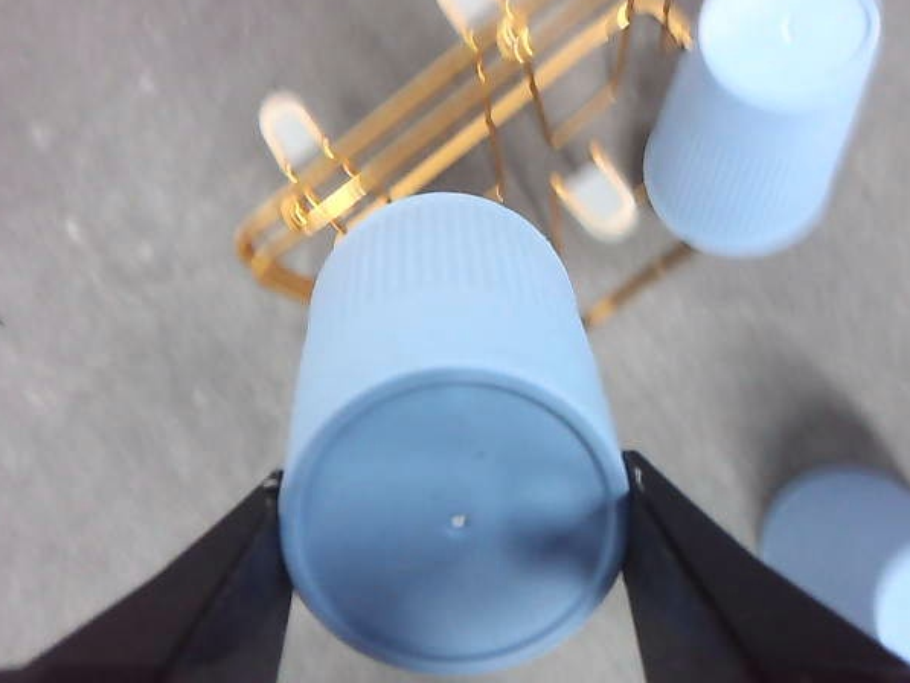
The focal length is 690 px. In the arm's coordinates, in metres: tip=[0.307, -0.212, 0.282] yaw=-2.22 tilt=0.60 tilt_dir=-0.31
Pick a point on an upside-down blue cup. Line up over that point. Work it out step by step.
Upside-down blue cup: pixel (456, 439)
Where the gripper would land: (463, 484)
Gap right in the picture ≈ 0.004 m
Gap up in the picture ≈ 0.007 m
Picture right, in the arm's axes = (cos(yaw), sin(yaw)) = (cos(-2.22), sin(-2.22)) = (-0.605, -0.797)
Picture up, in the arm's axes = (-sin(yaw), cos(yaw)) = (0.797, -0.605)
Move = gap right × picture right + gap up × picture up = 0.004 × (-0.605, -0.797) + 0.007 × (0.797, -0.605) = (0.003, -0.007) m
Goal = tip + move = (0.307, -0.212) + (0.003, -0.007) = (0.310, -0.219) m
Length of the move = √(0.003² + (-0.007)²) = 0.008 m
Lined up already (within 0.02 m)? 0.008 < 0.02, so yes
